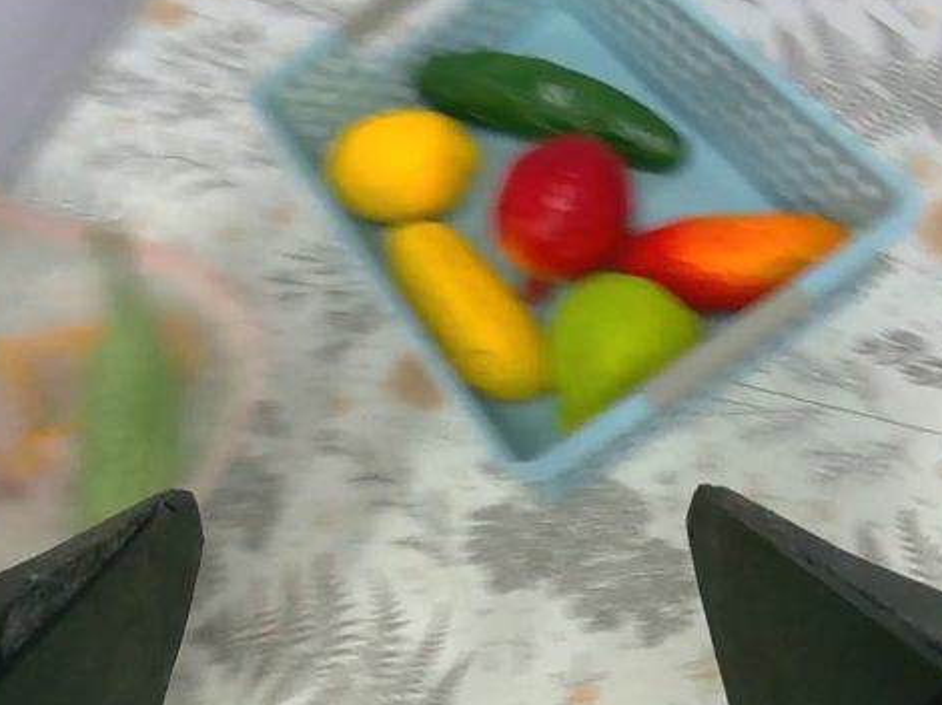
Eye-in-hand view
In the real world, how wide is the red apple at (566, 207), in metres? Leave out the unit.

0.07

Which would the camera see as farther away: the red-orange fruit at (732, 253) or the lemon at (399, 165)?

lemon

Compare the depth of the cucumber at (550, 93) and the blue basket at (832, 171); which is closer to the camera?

blue basket

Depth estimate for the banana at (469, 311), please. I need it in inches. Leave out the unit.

17

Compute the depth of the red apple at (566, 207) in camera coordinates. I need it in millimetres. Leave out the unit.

423

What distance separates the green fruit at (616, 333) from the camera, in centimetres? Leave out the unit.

39

